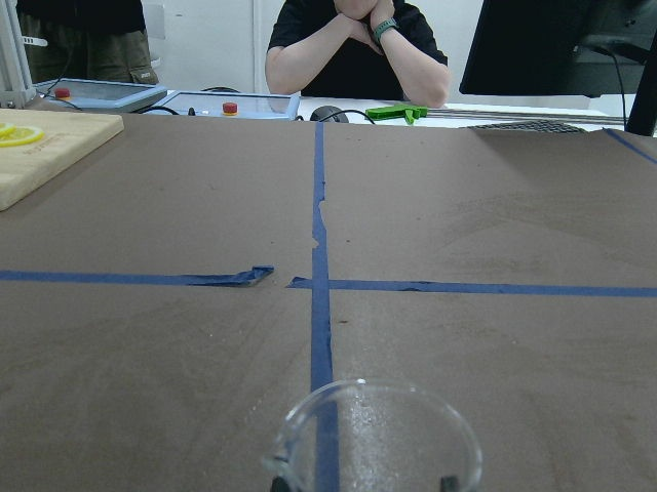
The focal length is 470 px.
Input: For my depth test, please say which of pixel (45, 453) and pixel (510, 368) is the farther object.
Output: Pixel (510, 368)
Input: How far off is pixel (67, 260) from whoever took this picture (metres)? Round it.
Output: Roughly 0.30 meters
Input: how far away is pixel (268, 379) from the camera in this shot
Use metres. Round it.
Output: Roughly 0.22 meters
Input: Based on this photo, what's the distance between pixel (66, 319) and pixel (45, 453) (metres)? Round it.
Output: Roughly 0.09 meters
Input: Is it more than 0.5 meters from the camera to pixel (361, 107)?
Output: Yes
